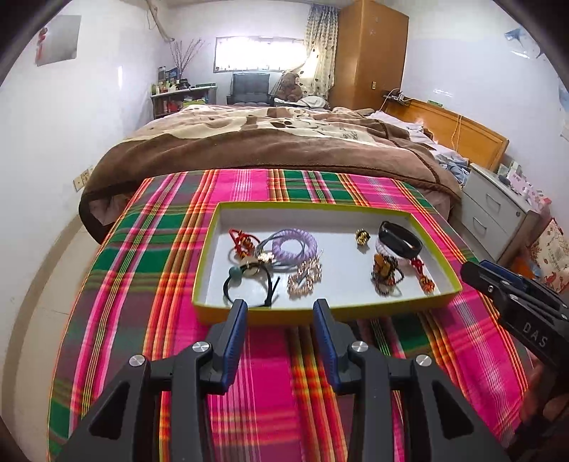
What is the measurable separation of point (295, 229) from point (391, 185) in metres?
0.309

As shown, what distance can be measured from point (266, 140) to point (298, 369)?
794 millimetres

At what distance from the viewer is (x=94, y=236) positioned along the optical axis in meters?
0.716

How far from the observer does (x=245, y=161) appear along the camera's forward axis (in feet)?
2.184

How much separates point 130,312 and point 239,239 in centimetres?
14.1

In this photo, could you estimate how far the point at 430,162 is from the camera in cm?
85.7

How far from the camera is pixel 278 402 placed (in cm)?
13.4

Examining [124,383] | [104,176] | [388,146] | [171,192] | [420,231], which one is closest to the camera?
[124,383]

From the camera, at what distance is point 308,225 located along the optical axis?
0.937ft

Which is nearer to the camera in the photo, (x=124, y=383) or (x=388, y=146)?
(x=124, y=383)

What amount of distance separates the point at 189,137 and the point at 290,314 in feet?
2.631

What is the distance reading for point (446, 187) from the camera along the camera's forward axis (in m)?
0.763

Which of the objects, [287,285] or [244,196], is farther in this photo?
[244,196]

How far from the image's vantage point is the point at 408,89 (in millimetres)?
1518

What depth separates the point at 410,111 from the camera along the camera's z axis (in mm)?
1486

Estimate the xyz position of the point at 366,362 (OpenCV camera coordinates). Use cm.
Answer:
(3.0, 4.1, 6.6)

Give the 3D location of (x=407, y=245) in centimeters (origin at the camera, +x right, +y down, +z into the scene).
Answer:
(15.3, -0.4, 23.6)
